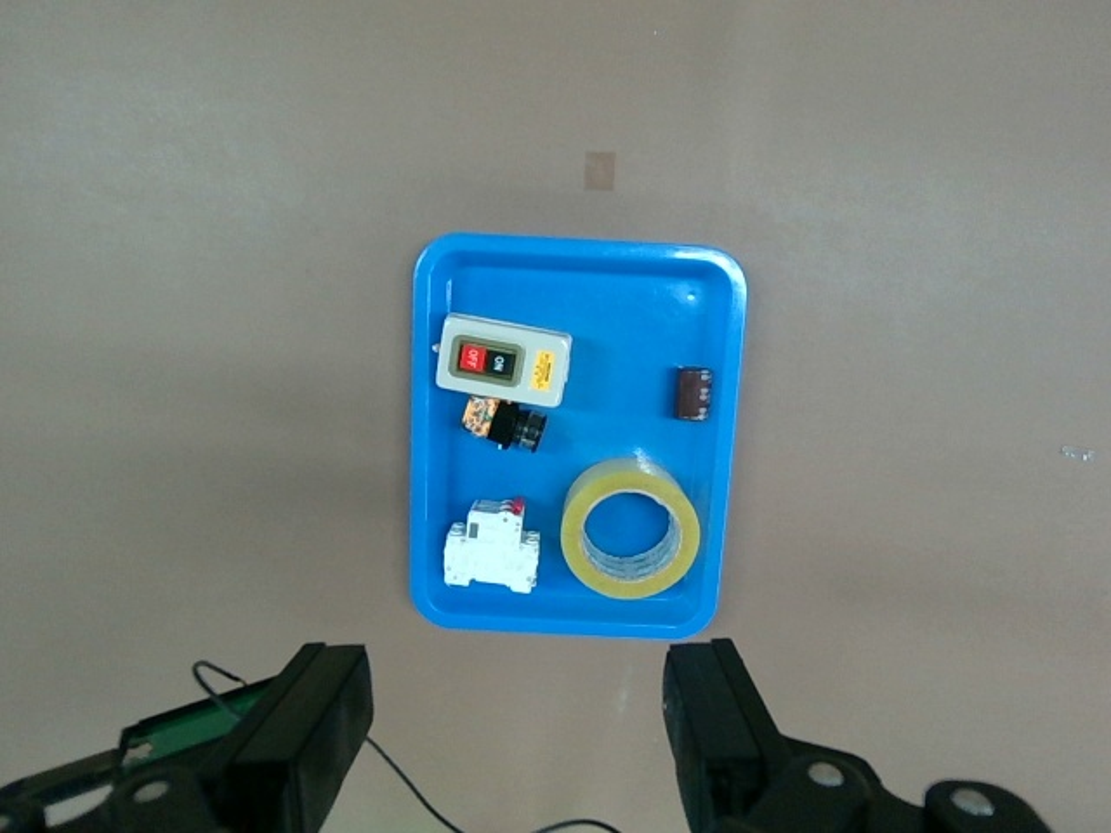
(1) What does the blue tray @ (646,311) measure across? I need it in inches.
Solution: 10
(2) How far apart are the blue tray @ (646,311) and the tape @ (618,577) in real space, point to point? I need it in inches.
Solution: 9
